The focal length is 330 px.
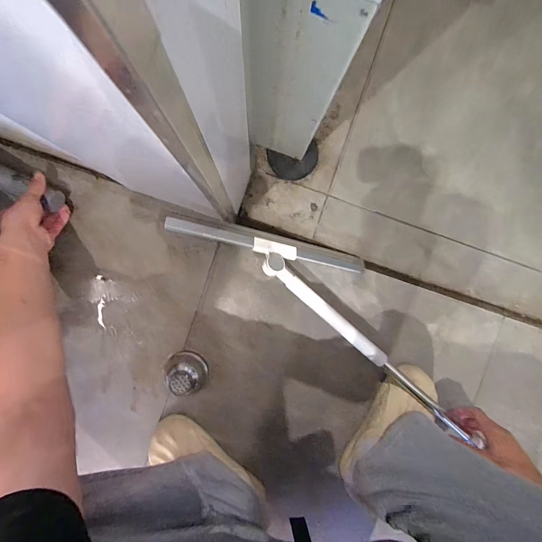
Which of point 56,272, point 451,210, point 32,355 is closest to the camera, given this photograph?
point 32,355

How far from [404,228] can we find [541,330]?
0.357 metres

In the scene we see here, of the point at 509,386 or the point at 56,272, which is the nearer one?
the point at 56,272

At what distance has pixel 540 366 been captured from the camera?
68.0cm

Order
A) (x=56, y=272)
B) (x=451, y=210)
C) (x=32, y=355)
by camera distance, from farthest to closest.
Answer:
(x=451, y=210)
(x=56, y=272)
(x=32, y=355)

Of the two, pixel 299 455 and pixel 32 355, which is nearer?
pixel 32 355

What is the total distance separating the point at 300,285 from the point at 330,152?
28.2cm

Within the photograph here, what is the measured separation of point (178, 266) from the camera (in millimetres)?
653

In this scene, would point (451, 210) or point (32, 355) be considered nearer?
point (32, 355)

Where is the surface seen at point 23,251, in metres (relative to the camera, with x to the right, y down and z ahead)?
(-0.322, -0.026, 0.428)

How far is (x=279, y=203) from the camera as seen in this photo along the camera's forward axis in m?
0.652

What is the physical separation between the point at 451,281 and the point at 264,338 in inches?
16.02

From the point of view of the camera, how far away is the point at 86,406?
25.13 inches

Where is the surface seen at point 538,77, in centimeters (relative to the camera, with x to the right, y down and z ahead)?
(51.1, -36.9, 63.0)

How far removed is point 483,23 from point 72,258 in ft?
2.937

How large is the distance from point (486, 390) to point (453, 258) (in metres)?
0.282

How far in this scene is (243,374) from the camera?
660 mm

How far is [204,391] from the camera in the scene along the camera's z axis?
0.648 m

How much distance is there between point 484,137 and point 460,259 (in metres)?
0.244

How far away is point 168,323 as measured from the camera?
2.128 ft

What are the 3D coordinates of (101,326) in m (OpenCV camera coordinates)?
(-0.324, 0.106, 0.629)

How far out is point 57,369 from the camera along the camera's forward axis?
36.9 centimetres

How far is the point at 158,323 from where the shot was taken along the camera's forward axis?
0.644 meters
